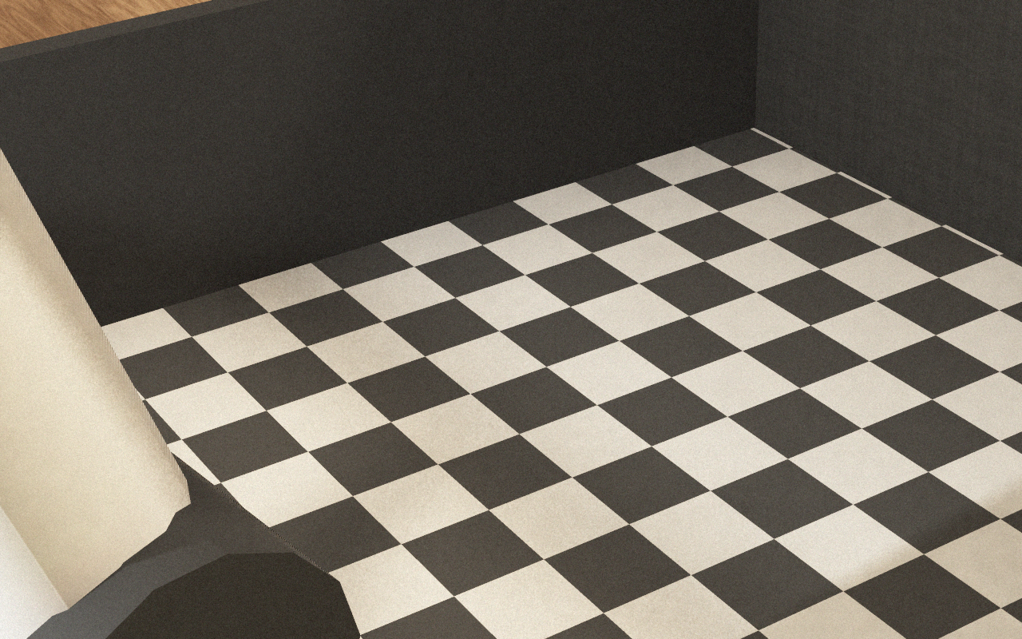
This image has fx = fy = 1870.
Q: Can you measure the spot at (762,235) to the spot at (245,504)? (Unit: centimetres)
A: A string stretched from the spot at (762,235) to the spot at (245,504) would measure 39.4 centimeters.
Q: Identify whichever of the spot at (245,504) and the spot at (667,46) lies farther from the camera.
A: Measured from the camera, the farther of the spot at (245,504) and the spot at (667,46) is the spot at (667,46).
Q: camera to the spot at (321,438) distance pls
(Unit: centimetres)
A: From where the picture was taken, the spot at (321,438) is about 96.4 centimeters away.
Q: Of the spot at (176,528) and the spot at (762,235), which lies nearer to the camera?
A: From the camera's viewpoint, the closer of the spot at (176,528) and the spot at (762,235) is the spot at (176,528).
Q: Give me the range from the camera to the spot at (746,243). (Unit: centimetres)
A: The spot at (746,243) sits 113.9 centimeters from the camera.
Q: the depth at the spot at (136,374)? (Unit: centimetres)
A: From the lens, the spot at (136,374) is about 102.7 centimeters away.
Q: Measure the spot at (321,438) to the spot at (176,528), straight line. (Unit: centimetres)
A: The segment joining the spot at (321,438) and the spot at (176,528) has a length of 47.3 centimeters.
